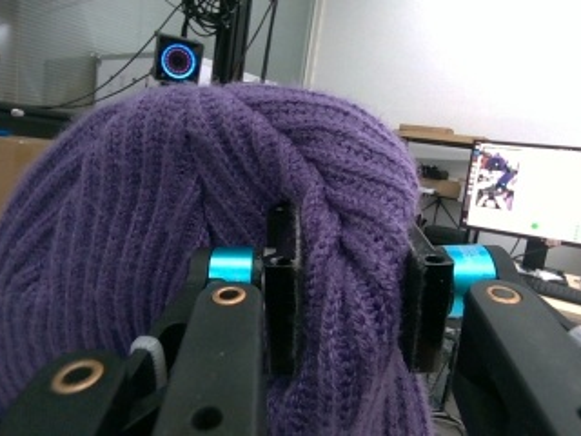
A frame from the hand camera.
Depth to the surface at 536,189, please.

around 149 cm

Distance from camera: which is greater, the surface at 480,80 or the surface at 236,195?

the surface at 480,80

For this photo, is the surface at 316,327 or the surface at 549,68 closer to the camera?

the surface at 316,327

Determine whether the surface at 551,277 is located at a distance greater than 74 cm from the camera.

yes

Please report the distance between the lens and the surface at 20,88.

around 222 cm

